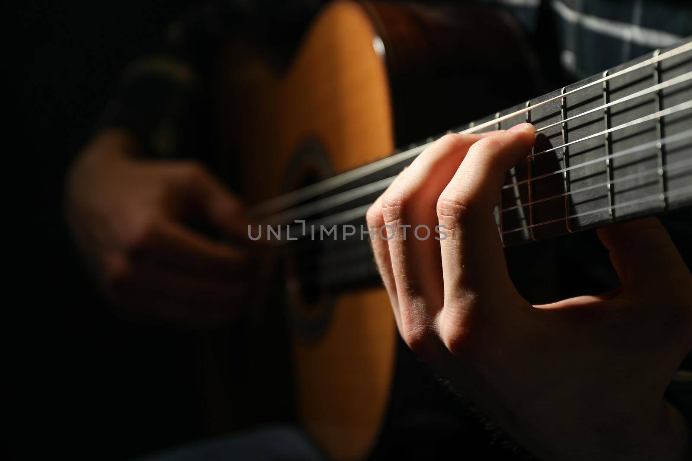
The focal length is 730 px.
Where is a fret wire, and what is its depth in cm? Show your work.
Location: (659, 132)
Opposite edges: (656, 50), (663, 208)
Size in the image = √((663 − 656)² + (208 − 50)²) = 158 px
Actual size ≈ 5.3 cm
Depth = focal length × actual size / size in the image = 730 × 5.3 / 158 = 24.5 cm
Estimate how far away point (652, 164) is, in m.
0.247
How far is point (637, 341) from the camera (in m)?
0.273
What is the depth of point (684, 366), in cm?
27.2
